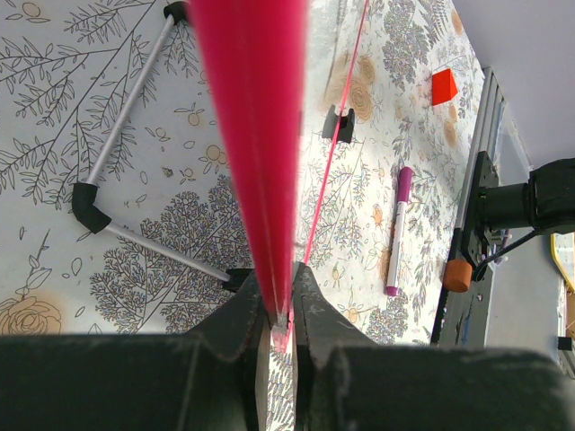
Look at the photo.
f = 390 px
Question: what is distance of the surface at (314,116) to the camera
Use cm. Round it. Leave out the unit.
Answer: 33

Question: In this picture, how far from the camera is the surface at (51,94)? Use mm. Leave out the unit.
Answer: 189

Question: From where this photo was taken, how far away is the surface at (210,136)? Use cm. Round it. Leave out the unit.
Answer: 25

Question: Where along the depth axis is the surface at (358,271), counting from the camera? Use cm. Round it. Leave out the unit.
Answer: 35

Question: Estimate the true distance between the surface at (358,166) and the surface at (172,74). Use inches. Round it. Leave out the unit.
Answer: 8

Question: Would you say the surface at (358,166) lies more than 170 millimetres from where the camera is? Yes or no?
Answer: Yes.

